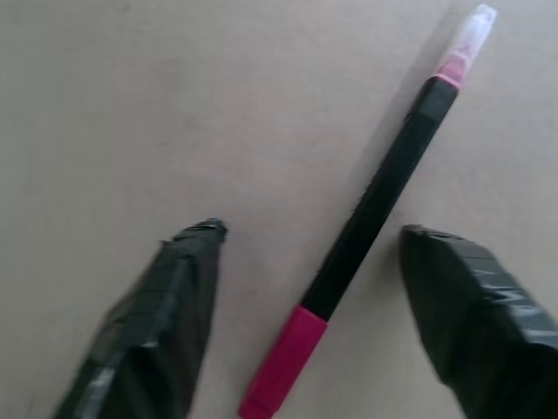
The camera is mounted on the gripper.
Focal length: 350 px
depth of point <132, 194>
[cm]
About 10.1 centimeters from the camera.
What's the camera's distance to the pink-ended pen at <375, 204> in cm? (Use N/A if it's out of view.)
Roughly 9.9 centimeters.
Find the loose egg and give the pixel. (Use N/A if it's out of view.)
N/A
